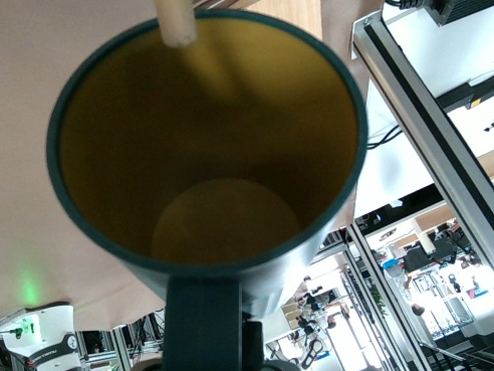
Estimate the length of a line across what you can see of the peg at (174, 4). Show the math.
True span ≈ 1.0 cm
Opposite edges: (154, 8), (192, 2)
Span in the image = √((192 - 154)² + (8 - 2)²) = 38 px
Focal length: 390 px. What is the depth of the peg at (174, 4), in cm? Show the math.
Distance from the camera = focal length · true span / span in the image = 390 · 1.0 / 38 = 10.3 cm
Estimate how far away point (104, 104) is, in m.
0.120
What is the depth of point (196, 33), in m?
0.115
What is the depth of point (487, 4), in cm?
51.3
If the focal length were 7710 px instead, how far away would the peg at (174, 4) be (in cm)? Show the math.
Distance from the camera = focal length · true span / span in the image = 7710 · 1.0 / 38 = 202.9 cm
